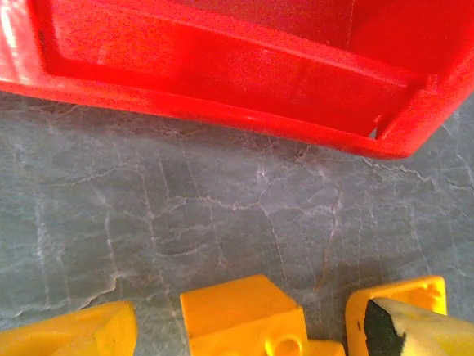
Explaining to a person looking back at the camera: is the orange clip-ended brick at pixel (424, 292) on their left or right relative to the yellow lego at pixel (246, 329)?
left
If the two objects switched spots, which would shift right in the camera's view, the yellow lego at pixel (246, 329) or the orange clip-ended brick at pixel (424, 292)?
the yellow lego
